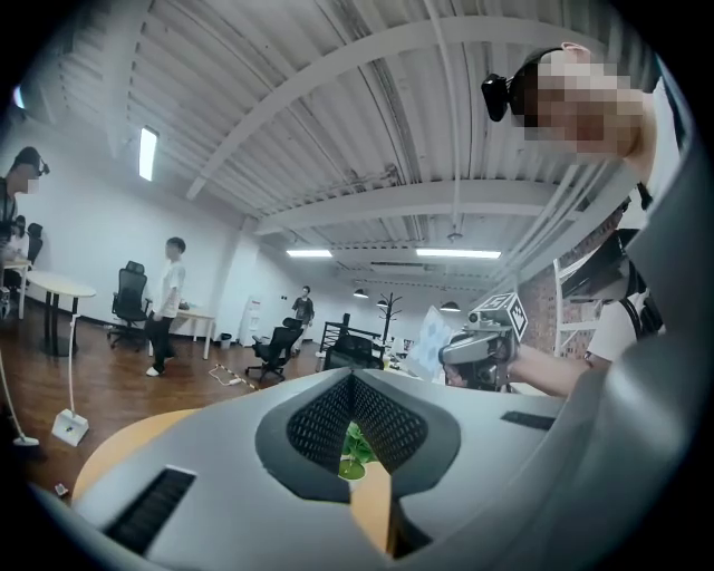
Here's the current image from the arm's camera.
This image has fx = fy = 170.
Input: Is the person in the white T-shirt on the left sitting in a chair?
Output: No, they're on their feet
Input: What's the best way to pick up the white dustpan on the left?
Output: By its long upright handle
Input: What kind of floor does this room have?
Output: Brown wood-look flooring
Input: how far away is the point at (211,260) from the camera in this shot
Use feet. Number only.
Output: 9.6
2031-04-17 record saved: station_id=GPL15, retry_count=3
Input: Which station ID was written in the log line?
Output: The station ID in the log line is GPL15.
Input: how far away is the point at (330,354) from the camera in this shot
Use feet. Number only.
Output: 4.2
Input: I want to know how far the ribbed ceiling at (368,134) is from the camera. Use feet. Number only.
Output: 4.5
